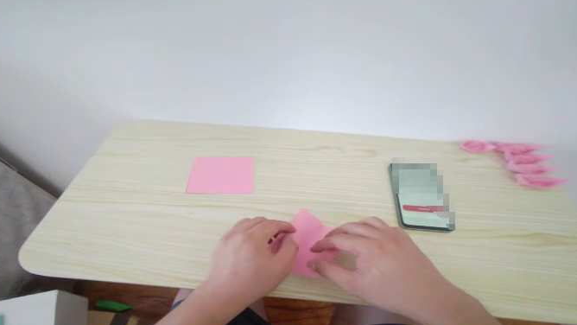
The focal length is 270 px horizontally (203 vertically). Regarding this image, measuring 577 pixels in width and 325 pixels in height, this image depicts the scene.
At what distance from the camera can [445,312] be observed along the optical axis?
20.0 cm

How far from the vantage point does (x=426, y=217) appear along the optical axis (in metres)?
0.391

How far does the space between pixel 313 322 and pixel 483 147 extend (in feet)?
2.777

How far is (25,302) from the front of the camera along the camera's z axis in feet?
1.516

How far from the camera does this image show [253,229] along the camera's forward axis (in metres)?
0.280

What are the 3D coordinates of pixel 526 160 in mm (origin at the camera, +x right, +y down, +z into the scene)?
(423, 2, 534)

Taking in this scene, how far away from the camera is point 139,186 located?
40.9cm

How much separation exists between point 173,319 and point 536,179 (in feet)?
1.963

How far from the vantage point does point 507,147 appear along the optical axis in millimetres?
538

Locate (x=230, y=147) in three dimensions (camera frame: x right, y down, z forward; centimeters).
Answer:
(-10.4, -3.2, 49.8)

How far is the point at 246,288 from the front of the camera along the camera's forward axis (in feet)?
0.791

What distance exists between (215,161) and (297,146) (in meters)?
0.152

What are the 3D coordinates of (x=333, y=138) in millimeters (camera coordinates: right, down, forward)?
(82, -56, 551)

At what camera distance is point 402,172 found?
18.26 inches

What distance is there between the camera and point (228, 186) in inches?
16.67

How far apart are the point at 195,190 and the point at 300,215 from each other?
172 millimetres
